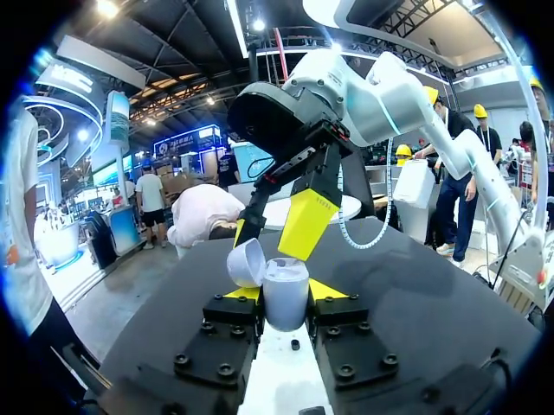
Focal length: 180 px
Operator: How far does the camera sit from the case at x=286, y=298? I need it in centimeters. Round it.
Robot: 9 cm.
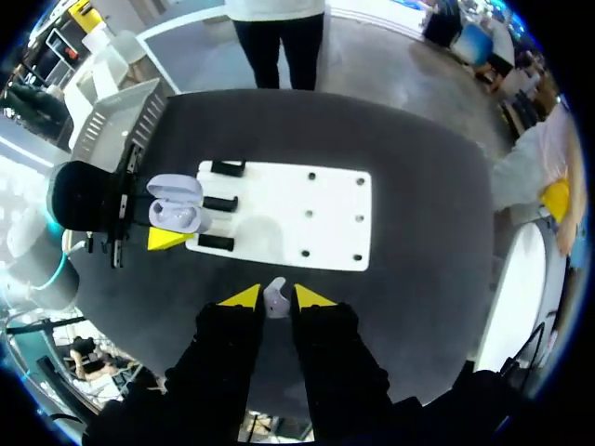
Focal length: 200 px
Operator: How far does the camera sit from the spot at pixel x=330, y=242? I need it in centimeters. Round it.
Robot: 29 cm.
